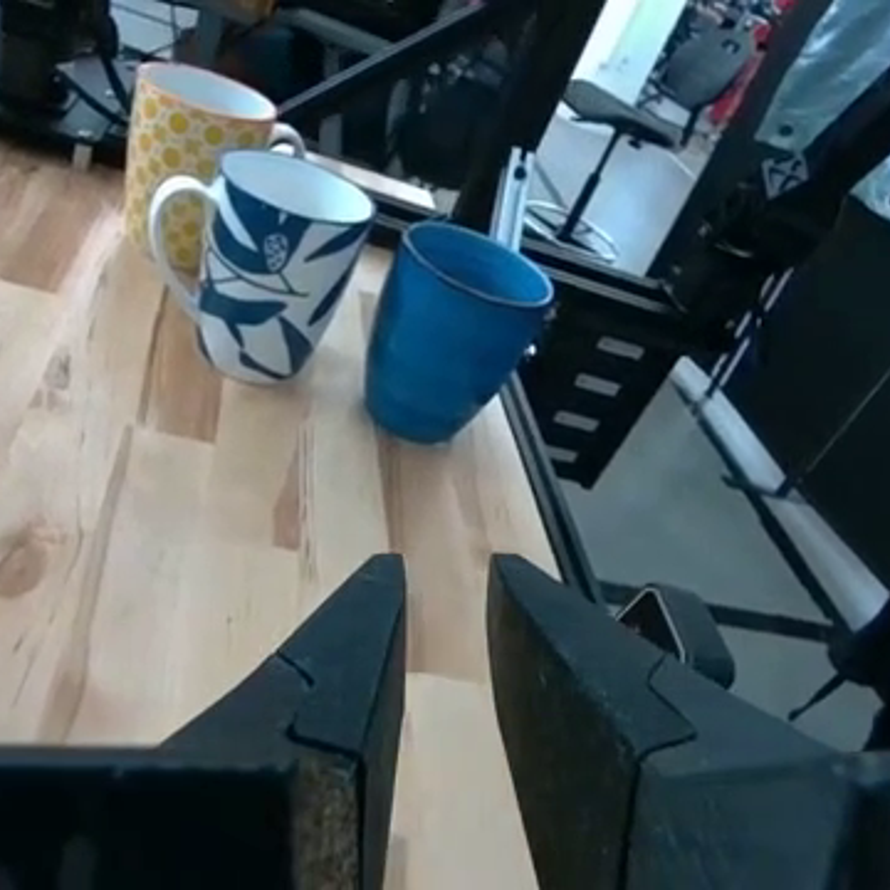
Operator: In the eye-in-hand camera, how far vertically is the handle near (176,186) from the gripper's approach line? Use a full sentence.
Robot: In the eye-in-hand camera, the up/down gap between the gripper's aim and the handle near (176,186) is 44 millimeters up.
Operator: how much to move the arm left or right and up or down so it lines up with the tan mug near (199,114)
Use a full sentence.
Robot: For a straight-on approach to the tan mug near (199,114), shift the end effector 119 millimeters to the left and 81 millimeters up.
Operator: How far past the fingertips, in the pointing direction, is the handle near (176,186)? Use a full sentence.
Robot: In the pointing direction, the distance still to close between the jaws and the handle near (176,186) is 317 millimeters.
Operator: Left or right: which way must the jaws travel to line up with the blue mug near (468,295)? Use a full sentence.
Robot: Relative to the end effector, the blue mug near (468,295) falls on the right.
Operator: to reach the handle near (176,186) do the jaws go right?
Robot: no
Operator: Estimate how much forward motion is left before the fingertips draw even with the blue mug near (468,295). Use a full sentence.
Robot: Ignoring sideways offset, the blue mug near (468,295) is ahead of the fingertips along the approach axis by 302 millimeters.
